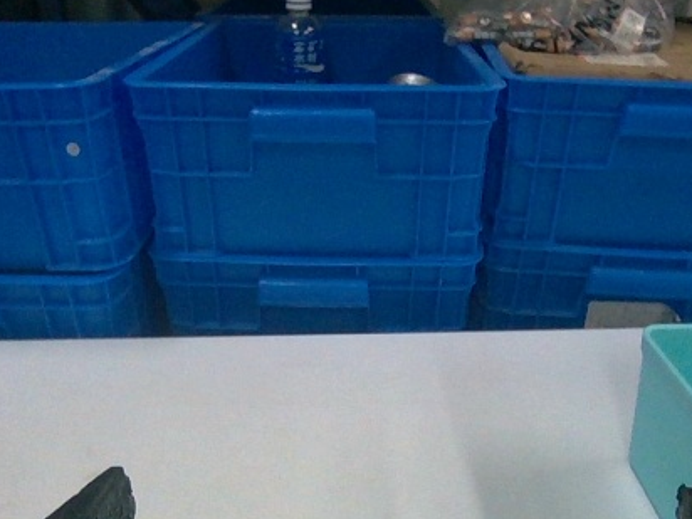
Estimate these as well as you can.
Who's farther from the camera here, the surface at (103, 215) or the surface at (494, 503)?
the surface at (103, 215)
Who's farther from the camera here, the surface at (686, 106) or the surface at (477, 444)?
the surface at (686, 106)
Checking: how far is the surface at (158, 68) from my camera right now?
approximately 25.0 inches
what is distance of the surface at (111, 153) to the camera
approximately 22.8 inches
